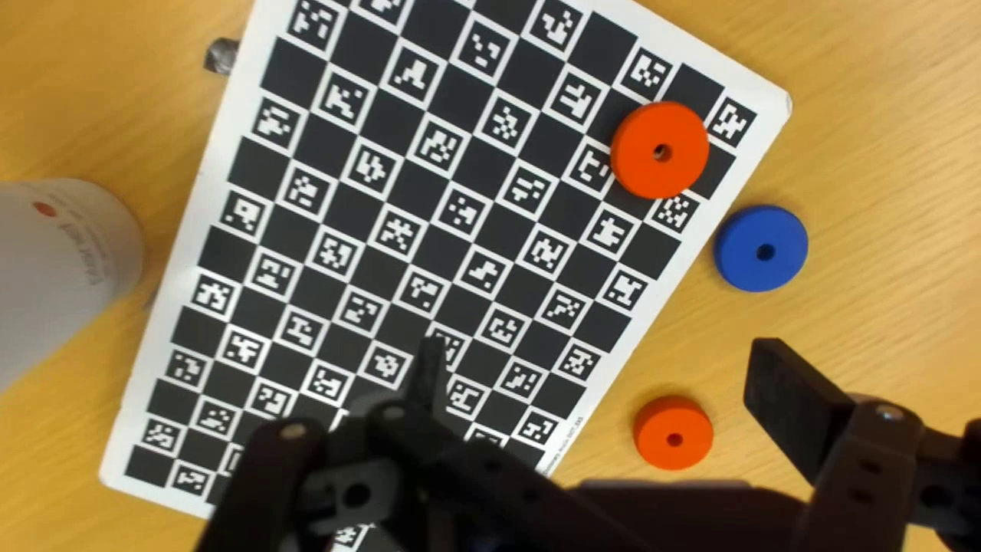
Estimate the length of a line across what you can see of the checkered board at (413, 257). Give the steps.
True size: about 19.9 cm
Edge pixels: (195, 185), (643, 334)
Apparent size = sqrt((643 - 195)^2 + (334 - 185)^2) = 472 px
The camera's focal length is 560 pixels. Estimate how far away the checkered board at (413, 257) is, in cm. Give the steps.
Distance = focal length * true size / apparent size = 560 * 19.9 / 472 = 23.6 cm
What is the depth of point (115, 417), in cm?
28.6
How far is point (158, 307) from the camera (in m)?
0.242
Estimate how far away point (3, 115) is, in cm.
23.9
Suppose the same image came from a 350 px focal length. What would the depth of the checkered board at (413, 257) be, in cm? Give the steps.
Distance = focal length * true size / apparent size = 350 * 19.9 / 472 = 14.8 cm
